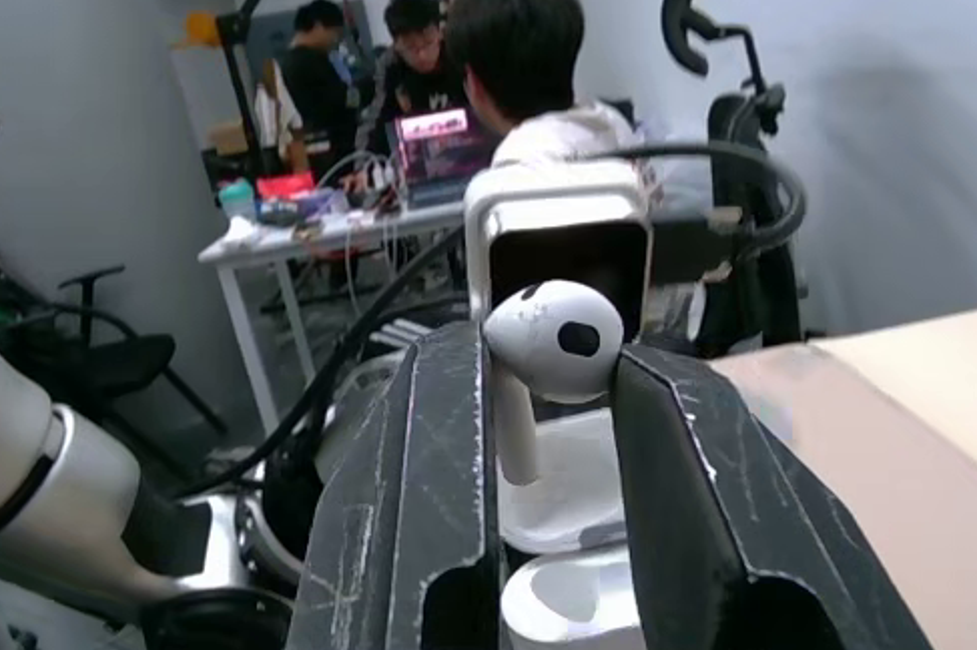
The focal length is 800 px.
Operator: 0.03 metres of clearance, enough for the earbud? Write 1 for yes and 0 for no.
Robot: 1
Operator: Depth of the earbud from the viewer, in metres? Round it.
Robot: 0.10
